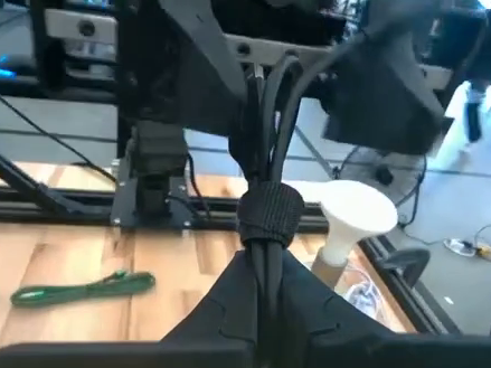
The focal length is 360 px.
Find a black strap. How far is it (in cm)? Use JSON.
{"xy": [270, 207], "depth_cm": 10.0}
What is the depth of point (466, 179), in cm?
320.4
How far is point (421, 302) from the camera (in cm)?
52.3
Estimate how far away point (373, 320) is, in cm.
6.6
